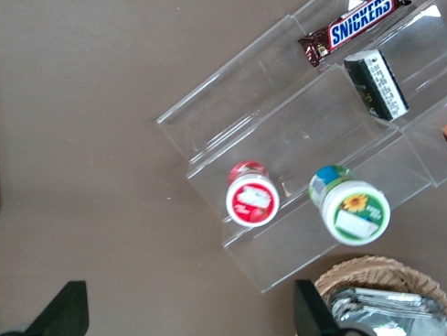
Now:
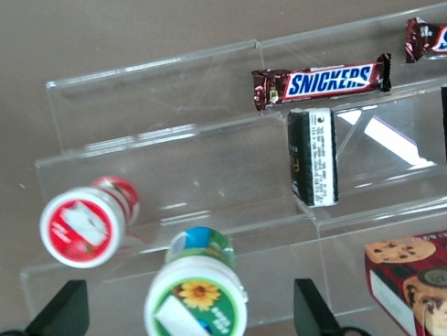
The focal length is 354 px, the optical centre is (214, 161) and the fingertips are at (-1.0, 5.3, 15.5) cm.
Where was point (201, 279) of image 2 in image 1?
[352, 194]
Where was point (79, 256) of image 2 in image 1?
[259, 218]
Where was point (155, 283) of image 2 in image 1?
[326, 208]
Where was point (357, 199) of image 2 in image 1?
[421, 98]
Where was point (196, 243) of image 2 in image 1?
[331, 177]
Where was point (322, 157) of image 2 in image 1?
[385, 84]
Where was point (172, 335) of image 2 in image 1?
[349, 232]
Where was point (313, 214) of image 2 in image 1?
[395, 125]
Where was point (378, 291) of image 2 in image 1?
out of view
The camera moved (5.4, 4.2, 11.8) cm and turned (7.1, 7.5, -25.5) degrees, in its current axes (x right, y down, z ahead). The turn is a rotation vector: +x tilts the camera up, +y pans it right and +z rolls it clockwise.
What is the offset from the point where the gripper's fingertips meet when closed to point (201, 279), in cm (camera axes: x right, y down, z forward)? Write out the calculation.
Match in image 1: (352, 194)
Lens distortion: small
With the camera's turn undone = (352, 194) rotated by (-7.1, -7.5, 25.5) degrees = (269, 282)
Parallax in x = 269 - 201 = 68 px
Pixels from centre = 269 - 214 = 55 px
Depth = (focal length * move right - pixels from centre * move ahead) / parallax = (354 * 5.4 - 55 * 11.8) / 68 = (1911.6 - 649) / 68 = 1262.6 / 68 = 18.6 cm
Right of the camera = (x - centre x) * depth / focal length = (201 - 214) * 18.6 / 354 = -0.7 cm
Down from the camera = (y - centre y) * depth / focal length = (279 - 161) * 18.6 / 354 = 6.2 cm
Offset = (right, down, depth) - fingertips = (-0.7, 6.2, 18.6) - (-1.0, 5.3, 15.5) = (0.3, 0.9, 3.1) cm
If I closed now, would that point be between the fingertips? no
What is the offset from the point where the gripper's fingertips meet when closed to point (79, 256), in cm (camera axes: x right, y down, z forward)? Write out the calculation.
Match in image 1: (259, 218)
Lens distortion: small
With the camera's turn undone = (259, 218) rotated by (-7.1, -7.5, 25.5) degrees = (175, 267)
Parallax in x = 175 - 79 = 96 px
Pixels from centre = 175 - 214 = -39 px
Depth = (focal length * move right - pixels from centre * move ahead) / parallax = (354 * 5.4 - (-39) * 11.8) / 96 = (1911.6 - (-460.2)) / 96 = 2371.8 / 96 = 24.7 cm
Right of the camera = (x - centre x) * depth / focal length = (79 - 214) * 24.7 / 354 = -9.4 cm
Down from the camera = (y - centre y) * depth / focal length = (256 - 161) * 24.7 / 354 = 6.6 cm
Offset = (right, down, depth) - fingertips = (-9.4, 6.6, 24.7) - (-1.0, 5.3, 15.5) = (-8.4, 1.3, 9.2) cm
If I closed now, would that point be between the fingertips? no
